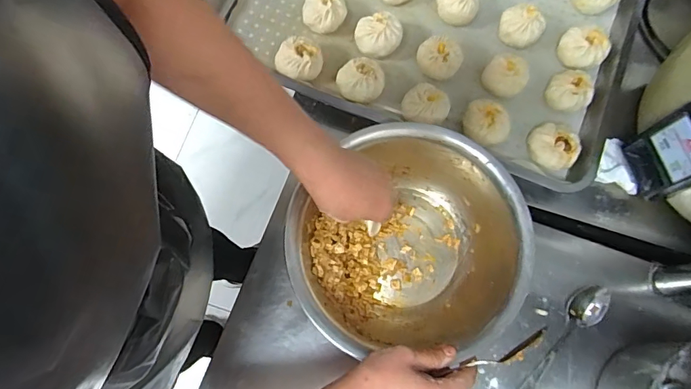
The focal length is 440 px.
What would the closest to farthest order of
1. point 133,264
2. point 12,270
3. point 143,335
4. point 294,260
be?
point 12,270, point 133,264, point 143,335, point 294,260

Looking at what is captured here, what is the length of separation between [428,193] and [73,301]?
0.444 metres

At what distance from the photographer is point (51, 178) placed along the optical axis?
0.212m

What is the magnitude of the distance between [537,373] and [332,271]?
27.9cm

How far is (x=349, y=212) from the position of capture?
1.418 ft

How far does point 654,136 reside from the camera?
51.0cm

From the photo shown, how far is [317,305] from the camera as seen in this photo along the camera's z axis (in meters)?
0.481

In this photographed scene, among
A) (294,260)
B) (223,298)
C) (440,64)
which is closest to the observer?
(294,260)

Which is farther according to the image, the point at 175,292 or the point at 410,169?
the point at 410,169

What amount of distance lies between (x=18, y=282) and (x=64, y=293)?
1.11 inches

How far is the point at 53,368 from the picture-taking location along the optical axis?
221 mm

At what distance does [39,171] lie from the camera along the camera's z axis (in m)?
0.206

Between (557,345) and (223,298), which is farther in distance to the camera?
(223,298)

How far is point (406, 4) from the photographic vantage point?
2.201ft

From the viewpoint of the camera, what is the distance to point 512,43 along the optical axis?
64.5cm

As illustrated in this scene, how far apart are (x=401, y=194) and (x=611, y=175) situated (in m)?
0.284

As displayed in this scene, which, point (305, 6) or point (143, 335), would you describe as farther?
point (305, 6)

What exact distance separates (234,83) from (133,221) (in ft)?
0.486

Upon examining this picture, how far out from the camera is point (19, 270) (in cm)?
19.5

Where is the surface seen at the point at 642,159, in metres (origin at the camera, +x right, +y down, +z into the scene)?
(0.366, -0.043, 0.541)

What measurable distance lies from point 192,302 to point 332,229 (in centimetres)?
29.9

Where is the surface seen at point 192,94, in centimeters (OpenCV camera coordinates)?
(-13.4, -8.7, 38.4)

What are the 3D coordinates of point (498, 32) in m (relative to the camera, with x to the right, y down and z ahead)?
(0.224, -0.238, 0.645)
